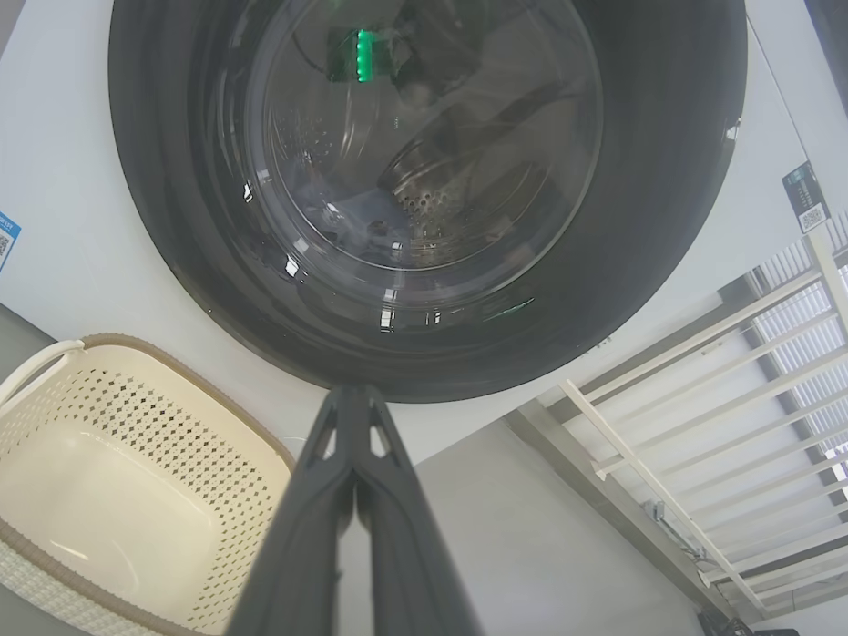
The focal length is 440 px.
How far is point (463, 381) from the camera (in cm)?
47.3
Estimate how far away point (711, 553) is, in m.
2.157
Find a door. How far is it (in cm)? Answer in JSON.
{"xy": [676, 182], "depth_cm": 33.8}
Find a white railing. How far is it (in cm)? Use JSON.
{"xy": [762, 404], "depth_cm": 173.9}
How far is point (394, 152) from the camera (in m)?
0.394
